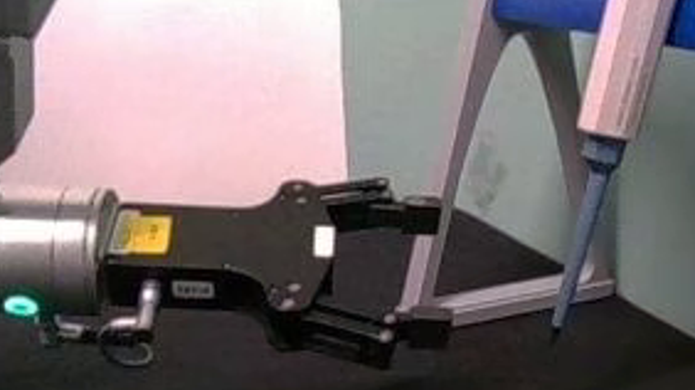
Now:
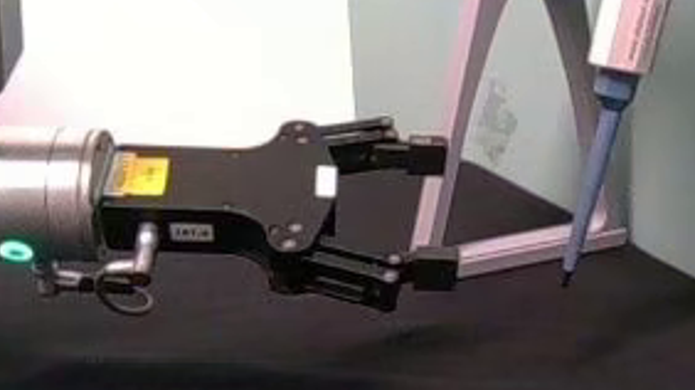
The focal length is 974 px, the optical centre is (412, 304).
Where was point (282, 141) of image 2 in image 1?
[281, 201]
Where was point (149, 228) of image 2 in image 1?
[152, 285]
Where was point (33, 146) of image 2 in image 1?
[40, 205]
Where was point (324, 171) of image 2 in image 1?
[322, 231]
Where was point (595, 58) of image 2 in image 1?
[584, 122]
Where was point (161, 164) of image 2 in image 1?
[164, 222]
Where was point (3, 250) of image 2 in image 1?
[8, 305]
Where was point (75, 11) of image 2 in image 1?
[74, 57]
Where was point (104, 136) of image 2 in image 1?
[109, 196]
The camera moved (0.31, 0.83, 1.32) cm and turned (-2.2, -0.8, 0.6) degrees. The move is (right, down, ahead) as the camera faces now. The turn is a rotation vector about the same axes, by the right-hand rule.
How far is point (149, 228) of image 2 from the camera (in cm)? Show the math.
Match in image 1: (152, 285)
Lens distortion: small
Without the rotation = (152, 285) rotated by (2.2, 0.8, -0.6) degrees = (166, 250)
Shift in y = 250 - 228 = 22 px
Pixels from centre = 250 - 304 = -54 px
Depth = (focal length * move down - pixels from centre * move ahead) / shift = (974 * 0.83 - (-54) * 1.32) / 22 = (808.42 - (-71.28)) / 22 = 879.7 / 22 = 40.0 cm
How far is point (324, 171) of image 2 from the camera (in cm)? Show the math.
Match in image 1: (322, 231)
Lens distortion: small
Without the rotation = (322, 231) rotated by (2.2, 0.8, -0.6) degrees = (334, 194)
Shift in y = 194 - 171 = 23 px
Pixels from centre = 194 - 304 = -110 px
Depth = (focal length * move down - pixels from centre * move ahead) / shift = (974 * 0.83 - (-110) * 1.32) / 23 = (808.42 - (-145.2)) / 23 = 953.62 / 23 = 41.5 cm
